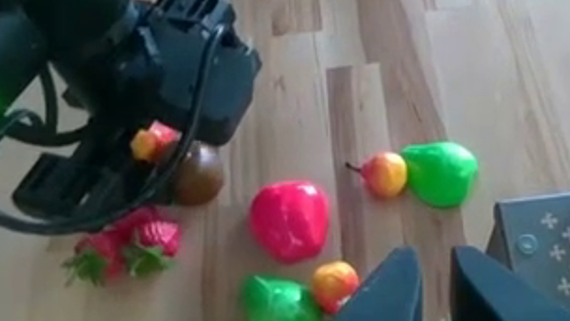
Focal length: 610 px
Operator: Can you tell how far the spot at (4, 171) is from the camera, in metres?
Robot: The depth is 0.511 metres.
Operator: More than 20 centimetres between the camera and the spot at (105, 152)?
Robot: Yes.
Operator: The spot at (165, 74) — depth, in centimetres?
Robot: Looks like 34.8 centimetres.
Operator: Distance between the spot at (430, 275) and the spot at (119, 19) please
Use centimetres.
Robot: I'd say 24.9 centimetres.
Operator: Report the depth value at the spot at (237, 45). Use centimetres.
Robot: 36.3 centimetres.
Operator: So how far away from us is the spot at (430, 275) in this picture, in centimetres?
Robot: That's 40.5 centimetres.
